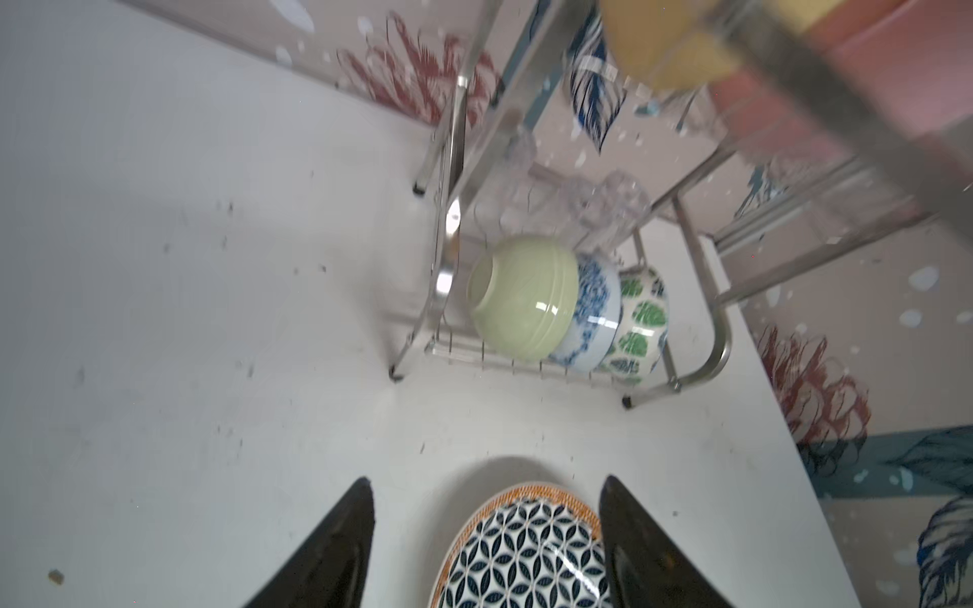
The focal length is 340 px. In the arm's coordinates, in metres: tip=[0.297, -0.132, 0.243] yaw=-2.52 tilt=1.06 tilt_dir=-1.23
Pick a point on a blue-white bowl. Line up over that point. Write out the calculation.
Blue-white bowl: pixel (579, 353)
Going straight down, the gripper lands at: (349, 506)
Offset right in the picture ≈ 0.160 m
Offset up in the picture ≈ 0.109 m
Picture right, in the arm's axes = (cos(yaw), sin(yaw)) = (cos(-2.52), sin(-2.52)) = (-0.813, -0.582)
Picture up, in the arm's axes = (-sin(yaw), cos(yaw)) = (0.582, -0.813)
Move = offset right × picture right + offset up × picture up = 0.160 × (-0.813, -0.582) + 0.109 × (0.582, -0.813) = (-0.067, -0.182) m
New position = tip + move = (0.297, -0.132) + (-0.067, -0.182) = (0.230, -0.314) m
Length of the move = √((-0.067)² + (-0.182)²) = 0.194 m
Already lined up (within 0.02 m)? 0.194 ≥ 0.02, so no
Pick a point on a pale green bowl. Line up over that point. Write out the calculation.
Pale green bowl: pixel (522, 290)
Going straight down, the gripper lands at: (349, 506)
Offset right in the picture ≈ 0.087 m
Offset up in the picture ≈ 0.139 m
Picture right, in the arm's axes = (cos(yaw), sin(yaw)) = (cos(-2.52), sin(-2.52)) = (-0.813, -0.582)
Picture up, in the arm's axes = (-sin(yaw), cos(yaw)) = (0.582, -0.813)
Move = offset right × picture right + offset up × picture up = 0.087 × (-0.813, -0.582) + 0.139 × (0.582, -0.813) = (0.010, -0.164) m
New position = tip + move = (0.297, -0.132) + (0.010, -0.164) = (0.307, -0.296) m
Length of the move = √(0.010² + (-0.164)²) = 0.164 m
Already lined up (within 0.02 m)? 0.164 ≥ 0.02, so no
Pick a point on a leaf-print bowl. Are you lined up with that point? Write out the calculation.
Leaf-print bowl: pixel (630, 362)
Going straight down, the gripper lands at: (349, 506)
Offset right in the picture ≈ 0.222 m
Offset up in the picture ≈ 0.110 m
Picture right, in the arm's axes = (cos(yaw), sin(yaw)) = (cos(-2.52), sin(-2.52)) = (-0.813, -0.582)
Picture up, in the arm's axes = (-sin(yaw), cos(yaw)) = (0.582, -0.813)
Move = offset right × picture right + offset up × picture up = 0.222 × (-0.813, -0.582) + 0.110 × (0.582, -0.813) = (-0.116, -0.219) m
New position = tip + move = (0.297, -0.132) + (-0.116, -0.219) = (0.181, -0.351) m
Length of the move = √((-0.116)² + (-0.219)²) = 0.248 m
Lined up (within 0.02 m)? 0.248 ≥ 0.02, so no
